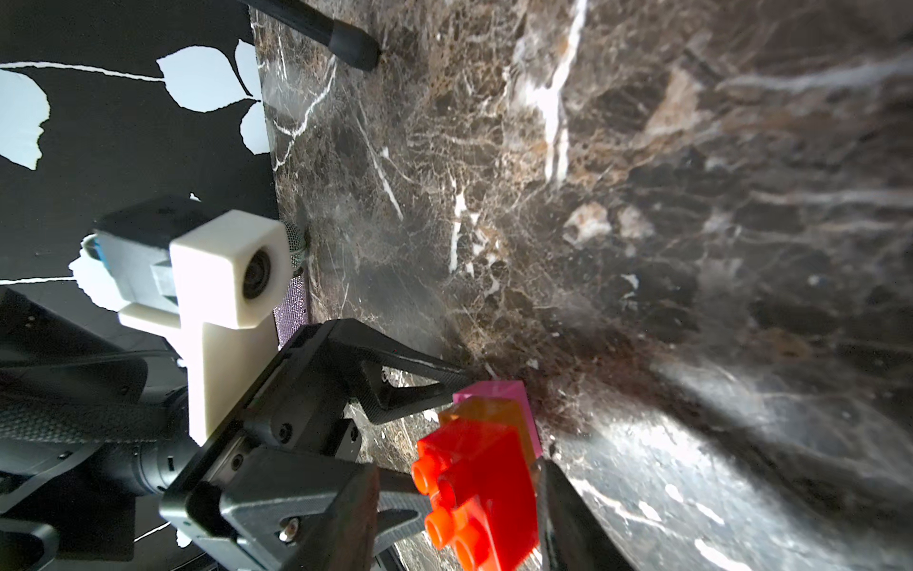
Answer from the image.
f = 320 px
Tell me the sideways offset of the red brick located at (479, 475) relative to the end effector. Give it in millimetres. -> 8 mm right
